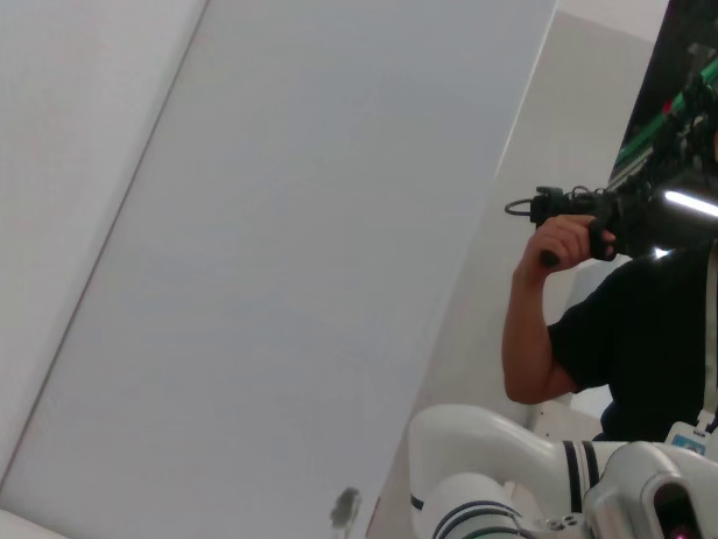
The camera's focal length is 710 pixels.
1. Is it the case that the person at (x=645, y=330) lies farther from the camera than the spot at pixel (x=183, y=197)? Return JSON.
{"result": true}
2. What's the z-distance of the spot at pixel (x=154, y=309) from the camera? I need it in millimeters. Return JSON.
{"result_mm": 717}
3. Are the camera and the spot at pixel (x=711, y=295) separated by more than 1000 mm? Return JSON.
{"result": false}
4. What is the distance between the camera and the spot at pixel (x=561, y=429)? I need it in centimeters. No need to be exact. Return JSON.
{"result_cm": 132}
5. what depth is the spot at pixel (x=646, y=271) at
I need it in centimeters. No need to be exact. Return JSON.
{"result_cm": 96}
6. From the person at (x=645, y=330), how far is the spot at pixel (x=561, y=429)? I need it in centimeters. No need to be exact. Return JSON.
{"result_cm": 45}
